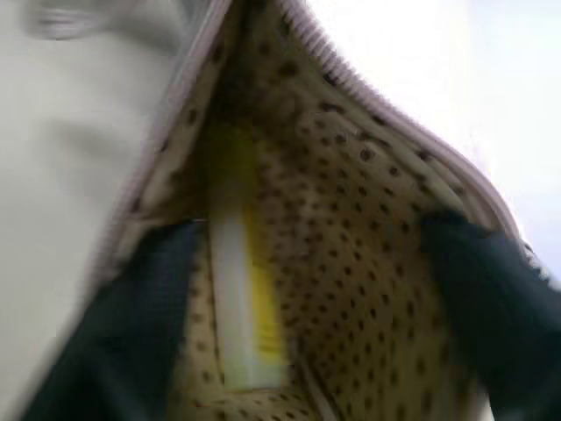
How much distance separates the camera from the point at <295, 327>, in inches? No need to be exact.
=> The depth is 7 inches.
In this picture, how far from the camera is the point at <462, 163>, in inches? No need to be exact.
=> I'd estimate 3 inches.
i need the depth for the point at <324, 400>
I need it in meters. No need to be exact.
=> It's about 0.15 meters away.
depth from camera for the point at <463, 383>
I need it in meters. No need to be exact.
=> That's 0.09 meters.
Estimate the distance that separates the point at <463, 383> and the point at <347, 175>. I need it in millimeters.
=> Close to 72 millimeters.
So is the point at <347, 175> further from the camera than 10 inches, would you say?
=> nope
